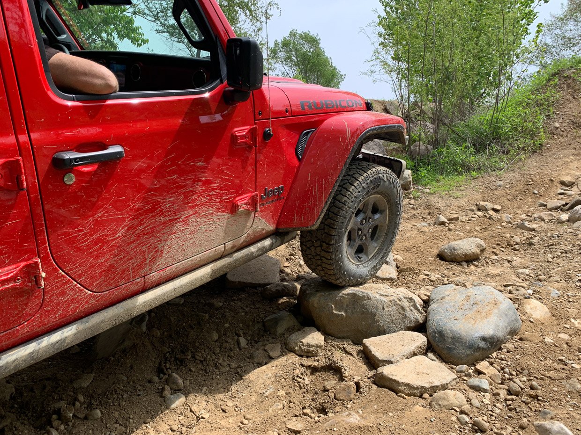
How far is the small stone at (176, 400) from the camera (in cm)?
244.3
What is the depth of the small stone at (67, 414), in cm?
227.1
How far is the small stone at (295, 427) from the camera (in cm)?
226.8
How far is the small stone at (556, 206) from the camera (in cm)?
499.6
